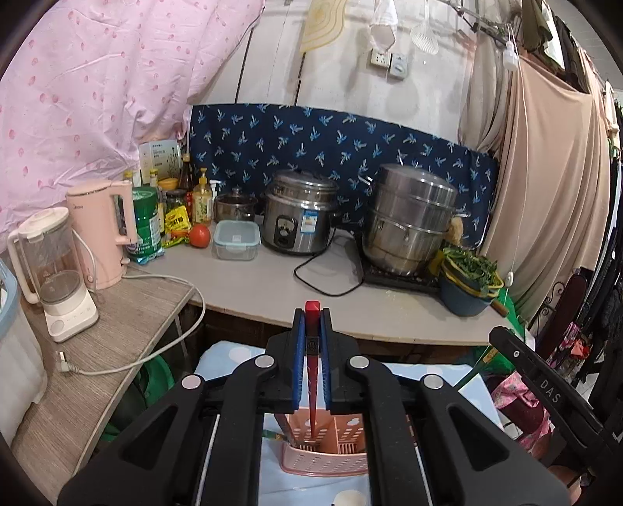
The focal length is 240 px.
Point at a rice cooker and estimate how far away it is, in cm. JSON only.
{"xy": [298, 212], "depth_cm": 73.2}
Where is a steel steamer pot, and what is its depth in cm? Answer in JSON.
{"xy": [409, 218], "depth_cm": 63.6}
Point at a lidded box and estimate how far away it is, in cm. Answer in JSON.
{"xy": [235, 239], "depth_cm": 70.6}
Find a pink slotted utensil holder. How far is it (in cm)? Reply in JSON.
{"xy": [331, 455], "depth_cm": 19.1}
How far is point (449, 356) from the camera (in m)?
0.740
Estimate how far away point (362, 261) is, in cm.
77.2
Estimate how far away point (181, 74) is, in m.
0.613
